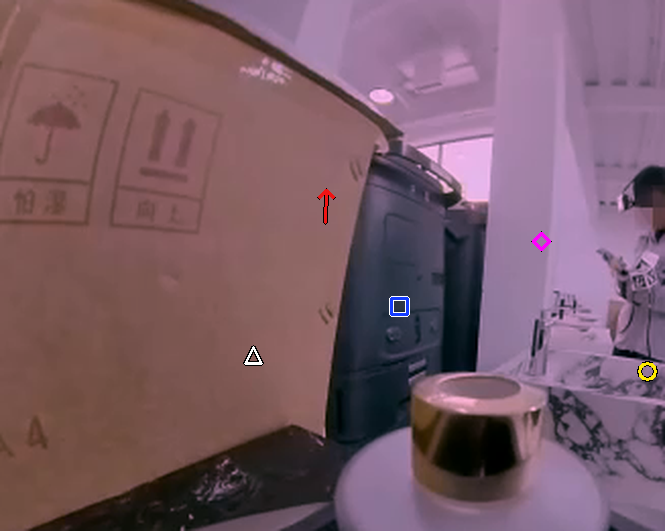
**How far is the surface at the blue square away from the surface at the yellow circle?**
76.2 centimetres.

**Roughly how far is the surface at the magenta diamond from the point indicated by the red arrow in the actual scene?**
96.6 centimetres.

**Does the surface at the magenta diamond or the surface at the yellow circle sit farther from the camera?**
The surface at the magenta diamond.

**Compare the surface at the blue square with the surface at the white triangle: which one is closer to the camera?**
The surface at the white triangle.

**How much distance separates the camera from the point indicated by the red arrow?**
25.4 centimetres.

